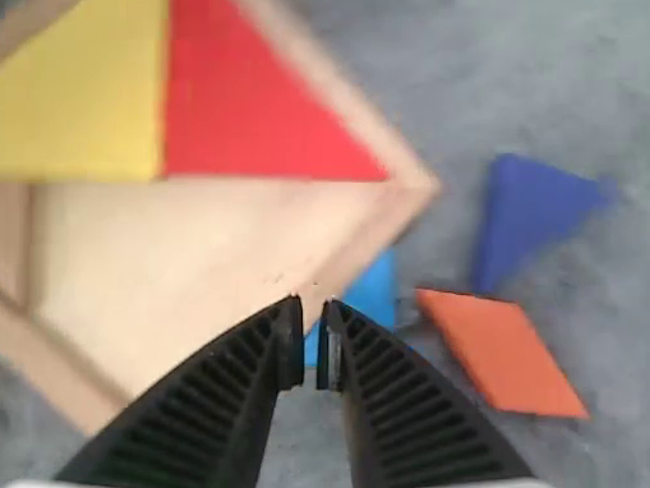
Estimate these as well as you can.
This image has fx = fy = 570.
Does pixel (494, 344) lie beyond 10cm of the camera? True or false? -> True
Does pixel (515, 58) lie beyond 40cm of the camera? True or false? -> False
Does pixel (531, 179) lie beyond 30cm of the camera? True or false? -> False
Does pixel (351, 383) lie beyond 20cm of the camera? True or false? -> False
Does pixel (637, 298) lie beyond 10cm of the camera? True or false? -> True
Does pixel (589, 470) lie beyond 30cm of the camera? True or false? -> False
